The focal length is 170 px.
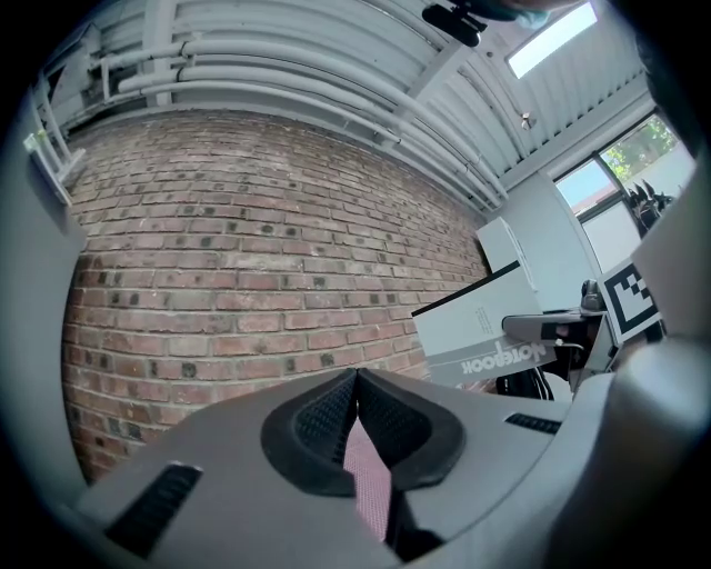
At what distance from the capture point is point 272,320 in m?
0.421

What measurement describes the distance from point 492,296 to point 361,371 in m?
0.213

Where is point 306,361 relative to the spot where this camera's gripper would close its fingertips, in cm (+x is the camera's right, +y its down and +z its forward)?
(-14.0, 15.4, 31.4)

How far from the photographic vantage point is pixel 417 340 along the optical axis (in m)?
0.629

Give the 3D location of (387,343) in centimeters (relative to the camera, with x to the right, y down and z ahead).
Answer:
(11.4, 20.4, 56.1)

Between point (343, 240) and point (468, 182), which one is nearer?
point (343, 240)

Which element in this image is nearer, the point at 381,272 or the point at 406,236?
the point at 381,272

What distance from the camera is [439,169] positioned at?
4.254 ft

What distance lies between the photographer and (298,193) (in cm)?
60.2

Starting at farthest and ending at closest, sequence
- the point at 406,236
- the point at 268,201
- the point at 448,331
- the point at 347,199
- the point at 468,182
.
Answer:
the point at 468,182
the point at 406,236
the point at 347,199
the point at 268,201
the point at 448,331

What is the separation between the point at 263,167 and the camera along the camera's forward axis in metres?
0.570

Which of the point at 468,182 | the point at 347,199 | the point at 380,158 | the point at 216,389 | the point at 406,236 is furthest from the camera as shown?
the point at 468,182

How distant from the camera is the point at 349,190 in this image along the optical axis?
0.751 metres

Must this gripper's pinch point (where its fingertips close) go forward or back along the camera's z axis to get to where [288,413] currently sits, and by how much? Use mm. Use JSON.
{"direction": "back", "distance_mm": 57}

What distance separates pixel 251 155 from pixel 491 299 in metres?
0.959

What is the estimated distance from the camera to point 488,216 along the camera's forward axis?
6.580 feet

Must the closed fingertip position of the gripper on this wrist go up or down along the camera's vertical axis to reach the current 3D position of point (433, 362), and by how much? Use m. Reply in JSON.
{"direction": "down", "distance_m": 0.080}

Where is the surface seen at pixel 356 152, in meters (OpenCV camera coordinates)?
(0.011, -0.881, 0.938)

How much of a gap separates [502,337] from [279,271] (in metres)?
0.530

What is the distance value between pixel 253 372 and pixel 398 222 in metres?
0.877

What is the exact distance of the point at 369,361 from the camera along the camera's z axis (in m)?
0.509

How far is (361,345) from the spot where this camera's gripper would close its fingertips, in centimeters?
42.9

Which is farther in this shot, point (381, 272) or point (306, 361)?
point (381, 272)

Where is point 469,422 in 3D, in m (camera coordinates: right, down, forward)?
(0.040, 0.048, 0.042)

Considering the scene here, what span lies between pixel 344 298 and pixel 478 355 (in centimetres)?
40.6

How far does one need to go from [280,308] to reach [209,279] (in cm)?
21.6

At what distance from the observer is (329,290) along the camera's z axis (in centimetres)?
52.8
